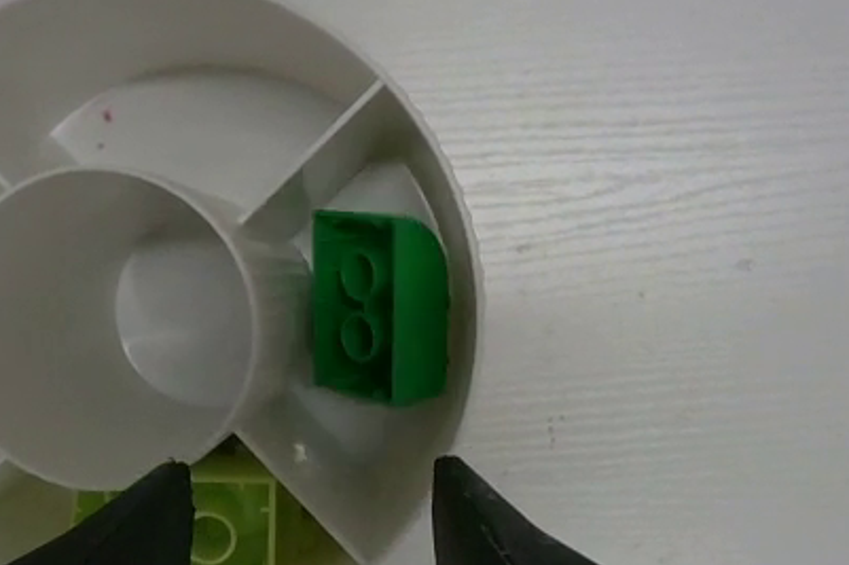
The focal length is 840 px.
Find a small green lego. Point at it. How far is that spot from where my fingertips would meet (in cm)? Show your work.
Where the fingertips would meet: pixel (311, 478), depth ≈ 14.9 cm
Small green lego: pixel (382, 274), depth ≈ 19.4 cm
Ahead = object depth − fingertip depth = 19.4 − 14.9 = 4.5 cm
Right of the fingertips ≈ 1.5 cm
Down from the fingertips ≈ -4.1 cm
Straight-line distance = √(ahead² + right² + down²) = √(4.5² + 1.5² + (-4.1)²) = 6.3 cm
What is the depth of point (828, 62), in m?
0.251
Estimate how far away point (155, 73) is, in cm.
23.5
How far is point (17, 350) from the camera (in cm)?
17.9
